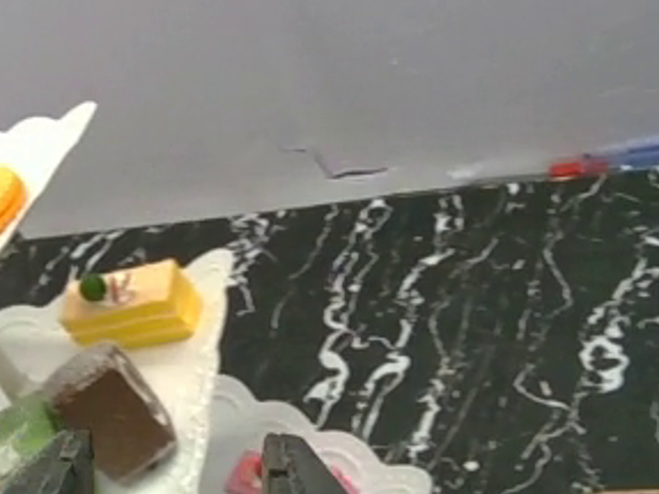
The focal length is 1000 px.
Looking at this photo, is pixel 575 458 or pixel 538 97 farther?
pixel 538 97

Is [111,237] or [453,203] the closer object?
[453,203]

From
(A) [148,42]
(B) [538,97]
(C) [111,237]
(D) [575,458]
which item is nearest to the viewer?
(D) [575,458]

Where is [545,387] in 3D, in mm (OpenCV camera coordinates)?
(121, 81, 578)

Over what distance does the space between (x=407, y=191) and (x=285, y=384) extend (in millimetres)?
203

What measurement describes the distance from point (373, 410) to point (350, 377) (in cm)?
3.6

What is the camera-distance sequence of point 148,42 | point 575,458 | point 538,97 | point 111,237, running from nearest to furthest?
point 575,458 < point 538,97 < point 148,42 < point 111,237

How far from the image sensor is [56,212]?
93.7 centimetres

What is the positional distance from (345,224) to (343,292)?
8.3 centimetres

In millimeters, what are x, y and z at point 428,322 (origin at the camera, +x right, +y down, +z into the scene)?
(62, 50, 655)

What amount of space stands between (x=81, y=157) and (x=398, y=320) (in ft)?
1.220

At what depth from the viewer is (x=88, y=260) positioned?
87.4 cm

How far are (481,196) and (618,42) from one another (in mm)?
137

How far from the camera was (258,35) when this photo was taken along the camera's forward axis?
0.766 m

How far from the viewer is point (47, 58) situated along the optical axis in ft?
2.724

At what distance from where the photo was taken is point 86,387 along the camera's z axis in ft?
1.330

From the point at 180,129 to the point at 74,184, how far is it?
13.7cm

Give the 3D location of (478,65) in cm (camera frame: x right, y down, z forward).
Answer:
(10.2, -12.6, 72.9)

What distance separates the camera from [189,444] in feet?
1.414

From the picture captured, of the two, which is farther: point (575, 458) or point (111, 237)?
point (111, 237)

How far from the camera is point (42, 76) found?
0.842 metres

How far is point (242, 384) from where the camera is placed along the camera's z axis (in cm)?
64.4

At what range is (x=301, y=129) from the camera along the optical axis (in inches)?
31.82
